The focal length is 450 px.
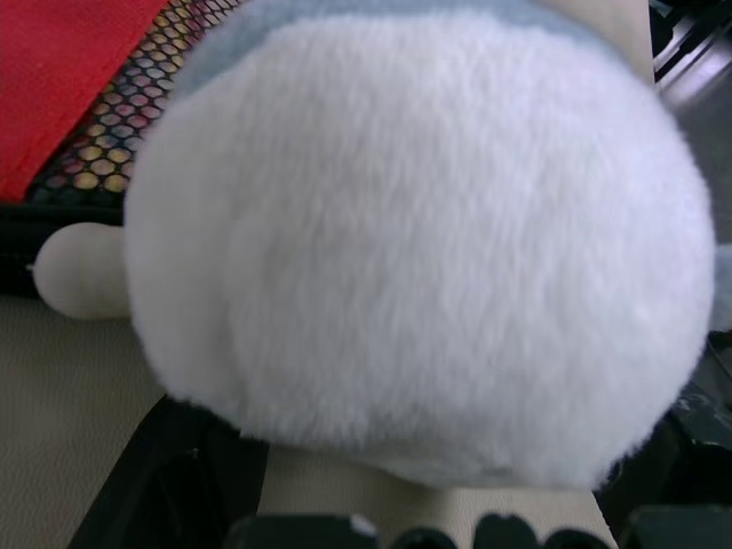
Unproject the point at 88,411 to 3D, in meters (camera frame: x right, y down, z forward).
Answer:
(-0.059, 0.029, 0.095)

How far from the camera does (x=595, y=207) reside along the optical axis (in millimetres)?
51

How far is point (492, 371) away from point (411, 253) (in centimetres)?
1.6

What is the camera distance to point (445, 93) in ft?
0.17

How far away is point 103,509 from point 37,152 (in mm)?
70

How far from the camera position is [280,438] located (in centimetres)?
5.7

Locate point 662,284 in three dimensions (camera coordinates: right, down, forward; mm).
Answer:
(35, 1, 53)

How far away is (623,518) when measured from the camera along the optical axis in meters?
0.07

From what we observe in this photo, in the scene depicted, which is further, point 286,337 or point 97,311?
point 97,311

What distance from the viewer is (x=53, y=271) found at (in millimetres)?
76

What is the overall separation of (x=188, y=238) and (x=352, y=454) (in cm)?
3.5

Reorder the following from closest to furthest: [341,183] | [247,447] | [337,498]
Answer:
1. [341,183]
2. [247,447]
3. [337,498]

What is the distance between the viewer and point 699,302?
57 millimetres

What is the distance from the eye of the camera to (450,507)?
107 mm

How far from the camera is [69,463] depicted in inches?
3.54

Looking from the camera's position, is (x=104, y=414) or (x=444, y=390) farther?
(x=104, y=414)

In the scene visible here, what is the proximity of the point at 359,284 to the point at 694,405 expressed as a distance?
2.13 inches

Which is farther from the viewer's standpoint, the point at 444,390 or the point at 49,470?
the point at 49,470

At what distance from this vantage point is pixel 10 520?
0.08 metres

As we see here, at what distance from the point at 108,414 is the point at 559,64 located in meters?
0.11

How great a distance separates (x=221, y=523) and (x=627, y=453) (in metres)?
0.06

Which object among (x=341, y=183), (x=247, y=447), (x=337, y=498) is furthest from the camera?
(x=337, y=498)

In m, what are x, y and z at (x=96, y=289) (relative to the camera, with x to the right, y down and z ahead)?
(-0.047, 0.002, 0.077)
